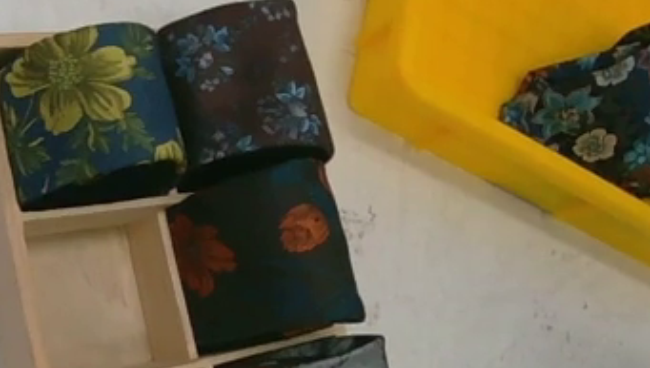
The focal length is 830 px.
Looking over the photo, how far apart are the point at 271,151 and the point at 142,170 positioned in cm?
6.1

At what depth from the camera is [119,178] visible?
0.322 metres

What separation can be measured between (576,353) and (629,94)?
17.1cm

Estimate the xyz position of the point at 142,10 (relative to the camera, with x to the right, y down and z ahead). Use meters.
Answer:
(-0.099, -0.093, 0.447)

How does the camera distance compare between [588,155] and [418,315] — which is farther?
[588,155]

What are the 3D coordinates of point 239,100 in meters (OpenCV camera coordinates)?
(-0.038, -0.035, 0.361)

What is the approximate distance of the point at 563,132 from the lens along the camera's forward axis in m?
0.602

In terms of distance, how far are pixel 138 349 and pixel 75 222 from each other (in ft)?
0.255

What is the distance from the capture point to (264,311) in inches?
13.84

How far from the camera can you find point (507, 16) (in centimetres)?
62.5

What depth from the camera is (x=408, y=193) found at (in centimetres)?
53.5

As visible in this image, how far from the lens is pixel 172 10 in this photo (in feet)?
1.505

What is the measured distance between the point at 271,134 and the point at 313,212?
3.7 cm

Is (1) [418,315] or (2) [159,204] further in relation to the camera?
(1) [418,315]

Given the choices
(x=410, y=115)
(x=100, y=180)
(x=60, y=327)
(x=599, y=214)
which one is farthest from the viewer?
(x=599, y=214)

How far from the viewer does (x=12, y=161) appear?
32.2 cm

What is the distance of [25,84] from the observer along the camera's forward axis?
31.6 centimetres

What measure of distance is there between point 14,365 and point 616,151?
43.1cm

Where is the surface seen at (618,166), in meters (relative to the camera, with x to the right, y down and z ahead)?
(0.190, -0.008, 0.612)

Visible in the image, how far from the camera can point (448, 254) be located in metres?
0.544

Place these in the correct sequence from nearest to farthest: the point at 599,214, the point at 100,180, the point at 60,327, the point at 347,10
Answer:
the point at 100,180 < the point at 60,327 < the point at 347,10 < the point at 599,214

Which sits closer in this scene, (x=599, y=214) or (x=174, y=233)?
(x=174, y=233)

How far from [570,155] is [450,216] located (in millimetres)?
110
